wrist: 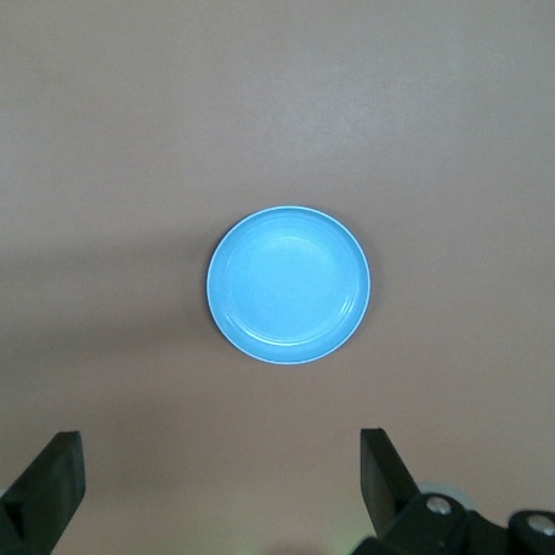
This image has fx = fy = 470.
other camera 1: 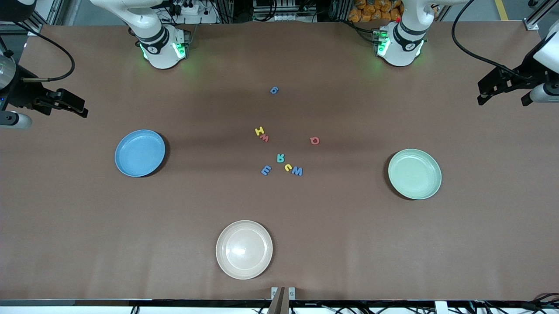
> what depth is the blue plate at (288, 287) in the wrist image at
approx. 0.589 meters
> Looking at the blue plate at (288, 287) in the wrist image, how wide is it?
approx. 0.198 meters
